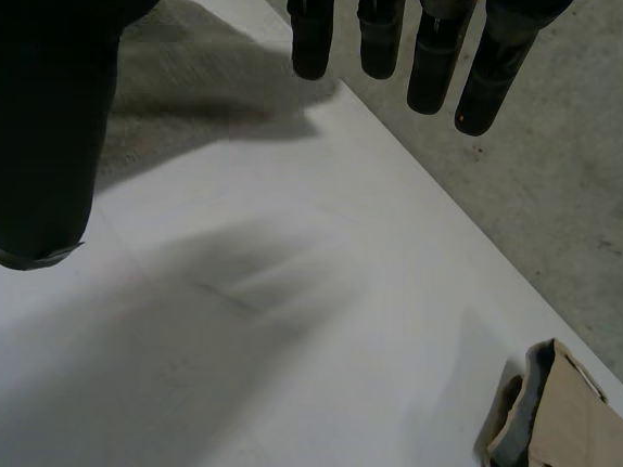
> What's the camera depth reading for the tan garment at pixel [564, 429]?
About 28.0cm.
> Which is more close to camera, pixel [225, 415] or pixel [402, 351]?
Pixel [225, 415].
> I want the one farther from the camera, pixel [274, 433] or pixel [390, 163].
Pixel [390, 163].
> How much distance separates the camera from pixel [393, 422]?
About 25.6cm.
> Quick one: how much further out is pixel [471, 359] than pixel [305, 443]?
About 15.4cm.
